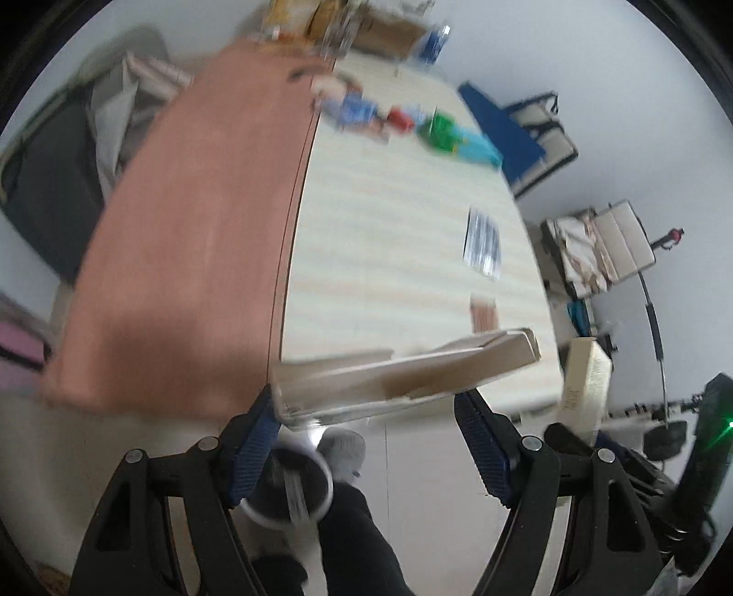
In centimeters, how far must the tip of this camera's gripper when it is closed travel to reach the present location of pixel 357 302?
20.8

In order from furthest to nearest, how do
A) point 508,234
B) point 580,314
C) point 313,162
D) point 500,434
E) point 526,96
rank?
point 580,314
point 526,96
point 508,234
point 313,162
point 500,434

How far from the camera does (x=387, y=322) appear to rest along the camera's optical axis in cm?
33.9

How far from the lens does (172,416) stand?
22.3 centimetres

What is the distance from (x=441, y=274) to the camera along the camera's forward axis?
15.53 inches

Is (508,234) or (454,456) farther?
(454,456)

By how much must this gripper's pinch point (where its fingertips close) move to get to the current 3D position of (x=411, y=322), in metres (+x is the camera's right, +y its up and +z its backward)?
(0.053, 0.022, -0.220)

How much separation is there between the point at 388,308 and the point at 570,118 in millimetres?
1481

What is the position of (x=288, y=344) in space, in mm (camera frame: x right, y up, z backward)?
(-85, -35, -290)

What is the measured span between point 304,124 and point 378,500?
1183 mm

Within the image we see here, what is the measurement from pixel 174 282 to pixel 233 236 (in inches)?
3.57

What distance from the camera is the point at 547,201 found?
1538 mm

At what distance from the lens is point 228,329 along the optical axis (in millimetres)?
271

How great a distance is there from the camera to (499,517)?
1.049 metres

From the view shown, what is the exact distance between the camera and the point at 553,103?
816mm

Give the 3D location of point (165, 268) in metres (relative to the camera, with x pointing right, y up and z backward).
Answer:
(-0.236, 0.050, -0.262)

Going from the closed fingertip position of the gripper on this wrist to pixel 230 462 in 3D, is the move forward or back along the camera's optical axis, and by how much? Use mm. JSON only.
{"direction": "back", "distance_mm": 65}

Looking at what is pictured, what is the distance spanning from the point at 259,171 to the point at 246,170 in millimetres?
20

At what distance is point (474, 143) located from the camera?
0.508 metres

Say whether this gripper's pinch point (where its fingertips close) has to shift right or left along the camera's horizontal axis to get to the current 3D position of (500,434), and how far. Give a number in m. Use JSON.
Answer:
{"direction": "right", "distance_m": 0.043}

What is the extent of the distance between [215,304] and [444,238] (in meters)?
0.338

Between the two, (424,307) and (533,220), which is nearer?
(424,307)

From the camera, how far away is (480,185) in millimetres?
527

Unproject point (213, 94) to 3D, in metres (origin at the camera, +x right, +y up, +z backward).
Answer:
(-0.316, 0.441, -0.377)

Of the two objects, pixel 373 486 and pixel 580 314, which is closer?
pixel 373 486

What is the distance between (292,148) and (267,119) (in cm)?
10.0

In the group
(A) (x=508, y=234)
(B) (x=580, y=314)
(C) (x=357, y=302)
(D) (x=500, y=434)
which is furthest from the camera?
(B) (x=580, y=314)
